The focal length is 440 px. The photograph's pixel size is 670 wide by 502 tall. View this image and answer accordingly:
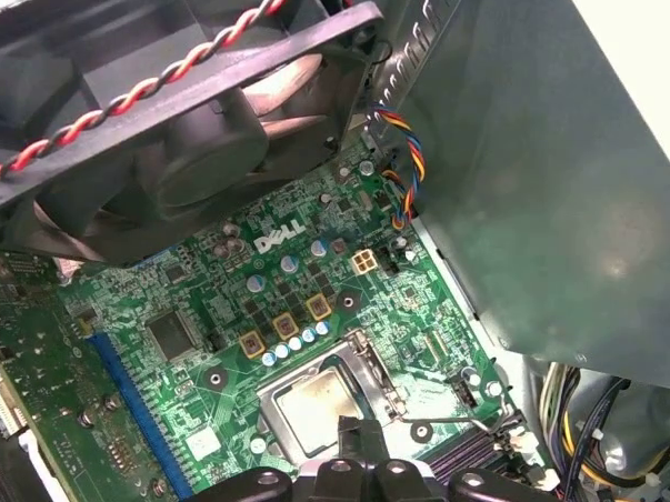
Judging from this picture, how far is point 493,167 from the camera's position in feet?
0.502

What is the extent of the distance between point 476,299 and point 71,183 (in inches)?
7.54

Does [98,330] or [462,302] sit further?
[462,302]

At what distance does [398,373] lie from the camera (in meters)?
0.222

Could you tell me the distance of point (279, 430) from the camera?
0.686 ft

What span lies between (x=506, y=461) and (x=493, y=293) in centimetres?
8.7

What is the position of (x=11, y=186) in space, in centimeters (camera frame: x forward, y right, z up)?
(7.5, -5.6, 1.1)

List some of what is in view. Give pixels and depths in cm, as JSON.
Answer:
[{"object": "black fan", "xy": [191, 134], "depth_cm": 10.8}]

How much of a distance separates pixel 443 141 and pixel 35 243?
5.62 inches

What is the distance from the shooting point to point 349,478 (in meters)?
0.102

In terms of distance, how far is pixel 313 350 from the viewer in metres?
0.219

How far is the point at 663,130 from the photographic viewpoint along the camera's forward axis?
0.305ft

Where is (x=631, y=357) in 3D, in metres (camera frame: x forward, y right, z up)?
(0.136, 0.093, -0.033)

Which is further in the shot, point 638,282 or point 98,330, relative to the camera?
point 98,330

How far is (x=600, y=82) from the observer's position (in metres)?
0.098

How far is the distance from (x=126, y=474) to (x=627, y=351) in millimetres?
183

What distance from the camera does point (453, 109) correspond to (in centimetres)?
15.8

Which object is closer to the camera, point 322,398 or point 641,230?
point 641,230
